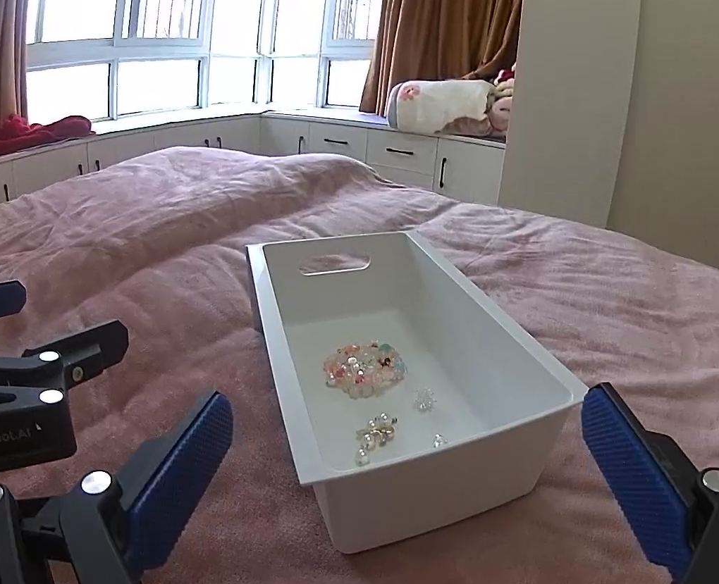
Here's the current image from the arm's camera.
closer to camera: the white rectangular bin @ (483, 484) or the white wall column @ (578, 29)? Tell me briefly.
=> Going with the white rectangular bin.
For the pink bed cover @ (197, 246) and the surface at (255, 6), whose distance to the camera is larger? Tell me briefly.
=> The surface at (255, 6), by depth.
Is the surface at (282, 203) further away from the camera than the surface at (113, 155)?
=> No
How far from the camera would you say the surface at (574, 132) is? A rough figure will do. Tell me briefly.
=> Roughly 116 cm from the viewpoint.
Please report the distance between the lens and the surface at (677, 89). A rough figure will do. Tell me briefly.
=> 95 cm, roughly.
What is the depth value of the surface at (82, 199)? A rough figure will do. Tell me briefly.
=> 86 cm from the camera.
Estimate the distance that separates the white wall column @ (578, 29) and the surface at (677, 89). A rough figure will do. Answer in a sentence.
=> That's roughly 37 cm.
